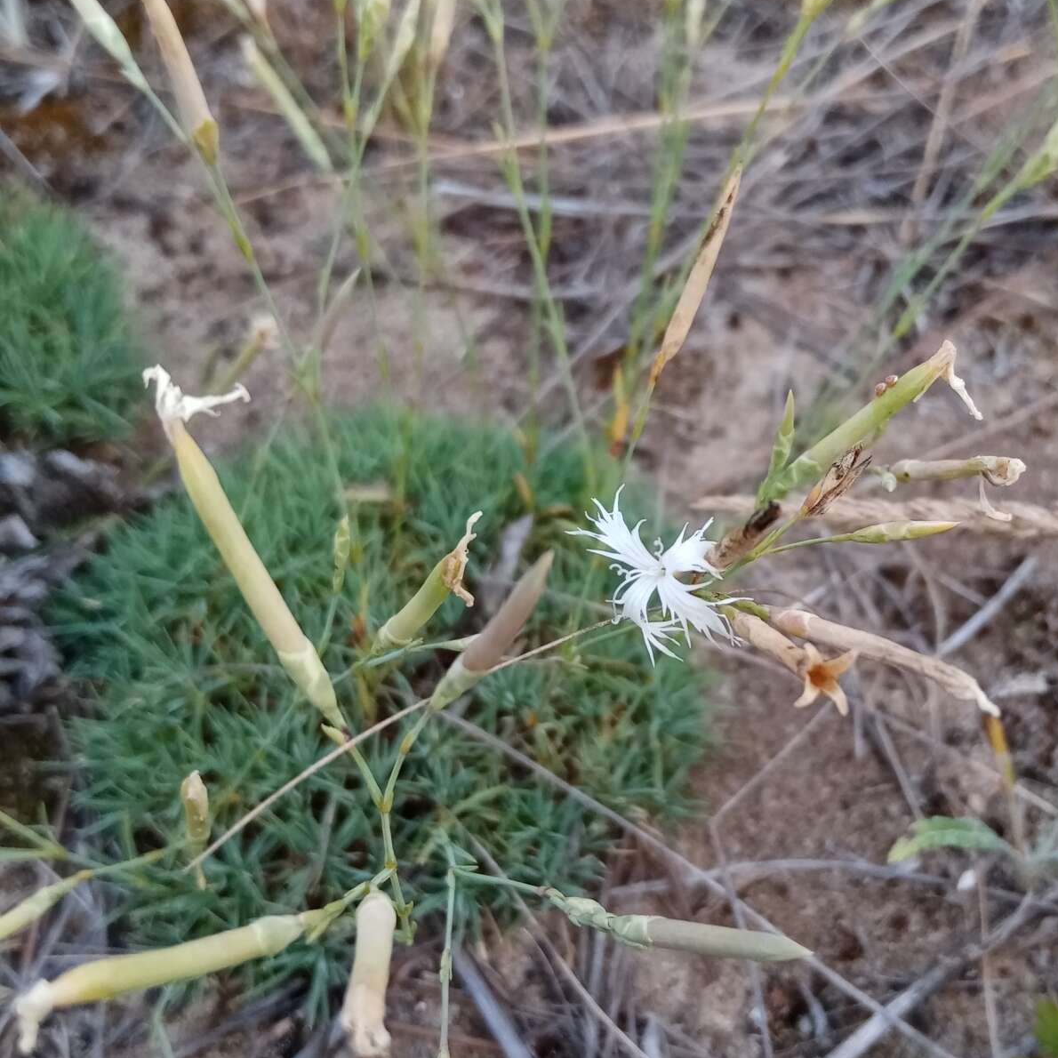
d(the low green cushion plant at pixel (267, 732), the pale yellow seed pod at pixel (172, 51)): 3.2 inches
the low green cushion plant at pixel (267, 732) depth: 7.9 inches
the spot at pixel (597, 785) depth estimate: 8.2 inches
